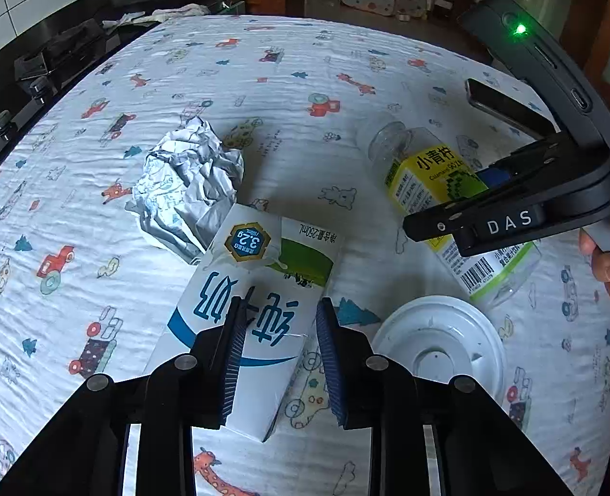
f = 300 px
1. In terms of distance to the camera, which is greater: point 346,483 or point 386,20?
Of the two, point 346,483 and point 386,20, the farther is point 386,20.
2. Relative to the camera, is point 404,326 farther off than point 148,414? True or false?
True.
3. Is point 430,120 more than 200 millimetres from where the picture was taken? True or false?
True.
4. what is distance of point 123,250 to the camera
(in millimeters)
Seen from the camera, point 123,250 lies at a depth of 183 millimetres.
